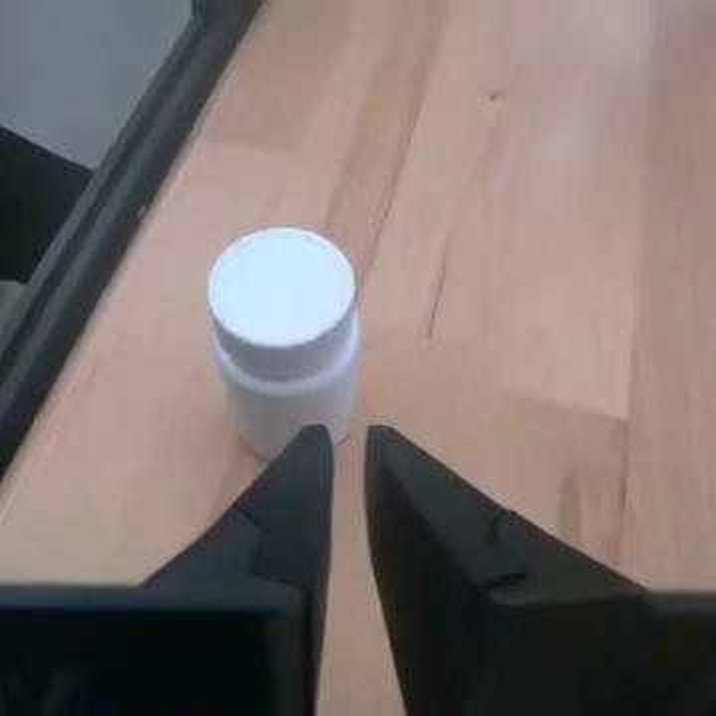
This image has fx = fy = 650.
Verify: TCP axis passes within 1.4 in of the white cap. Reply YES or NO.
YES
